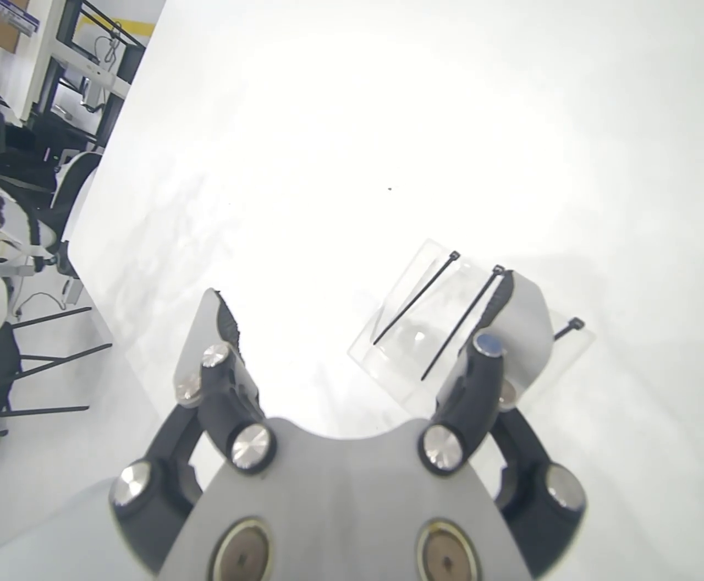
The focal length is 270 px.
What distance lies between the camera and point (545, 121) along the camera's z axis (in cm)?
16.2

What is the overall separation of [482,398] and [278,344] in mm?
210

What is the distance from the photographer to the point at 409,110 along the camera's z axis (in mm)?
204

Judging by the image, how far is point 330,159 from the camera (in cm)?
23.5

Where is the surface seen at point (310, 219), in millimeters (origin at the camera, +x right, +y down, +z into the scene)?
(-43, -56, 239)

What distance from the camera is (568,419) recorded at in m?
0.15

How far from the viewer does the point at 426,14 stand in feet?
0.67

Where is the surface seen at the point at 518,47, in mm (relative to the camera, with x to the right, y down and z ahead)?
(112, -160, 172)

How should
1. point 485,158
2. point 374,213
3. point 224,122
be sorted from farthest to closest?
point 224,122
point 374,213
point 485,158

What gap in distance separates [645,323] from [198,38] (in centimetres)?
57.4

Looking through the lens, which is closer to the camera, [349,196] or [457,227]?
[457,227]

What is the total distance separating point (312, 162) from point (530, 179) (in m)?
0.18

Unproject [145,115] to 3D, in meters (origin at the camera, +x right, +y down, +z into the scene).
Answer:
(-0.344, -0.264, 0.396)

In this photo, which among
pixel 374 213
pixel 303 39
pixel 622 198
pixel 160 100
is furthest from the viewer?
pixel 160 100

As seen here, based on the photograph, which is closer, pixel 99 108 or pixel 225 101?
pixel 225 101

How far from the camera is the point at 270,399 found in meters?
0.24

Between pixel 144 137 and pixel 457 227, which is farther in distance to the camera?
pixel 144 137

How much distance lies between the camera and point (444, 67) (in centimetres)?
19.4

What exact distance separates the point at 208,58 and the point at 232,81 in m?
0.08

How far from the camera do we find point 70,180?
127.3cm

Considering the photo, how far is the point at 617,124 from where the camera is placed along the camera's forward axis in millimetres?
146

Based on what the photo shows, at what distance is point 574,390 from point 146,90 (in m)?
0.66

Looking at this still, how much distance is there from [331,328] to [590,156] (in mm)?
212
